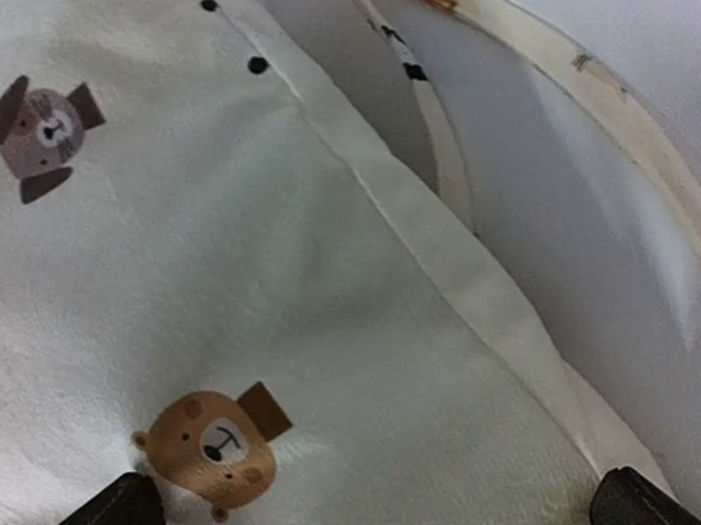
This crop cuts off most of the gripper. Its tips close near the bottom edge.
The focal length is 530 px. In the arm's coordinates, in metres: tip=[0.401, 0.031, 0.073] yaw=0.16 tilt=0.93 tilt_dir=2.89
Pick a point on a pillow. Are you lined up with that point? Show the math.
Pillow: at (180, 273)
Where the gripper would land if lowered vertically: (378, 507)
Gap right in the picture ≈ -0.037 m
Gap up in the picture ≈ 0.045 m
Picture right, in the arm's axes = (cos(yaw), sin(yaw)) = (cos(0.16), sin(0.16)) = (0.987, 0.159)
Picture up, in the arm's axes = (-sin(yaw), cos(yaw)) = (-0.159, 0.987)
Move = gap right × picture right + gap up × picture up = -0.037 × (0.987, 0.159) + 0.045 × (-0.159, 0.987) = (-0.044, 0.039) m
Target = tip + move = (0.401, 0.031) + (-0.044, 0.039) = (0.357, 0.070) m
Length of the move = √((-0.044)² + 0.039²) = 0.059 m
Lined up (within 0.02 m)? 0.059 ≥ 0.02, so no
